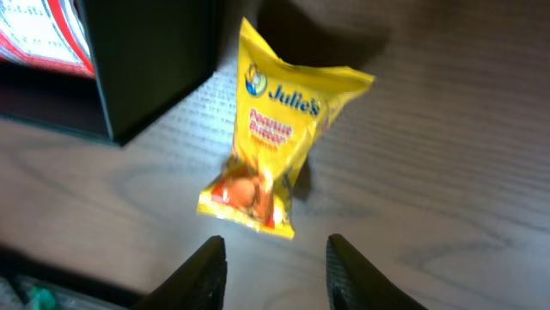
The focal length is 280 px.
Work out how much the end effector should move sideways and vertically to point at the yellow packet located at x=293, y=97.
Right by 9 millimeters, up by 42 millimeters
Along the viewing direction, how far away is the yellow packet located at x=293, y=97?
124 millimeters
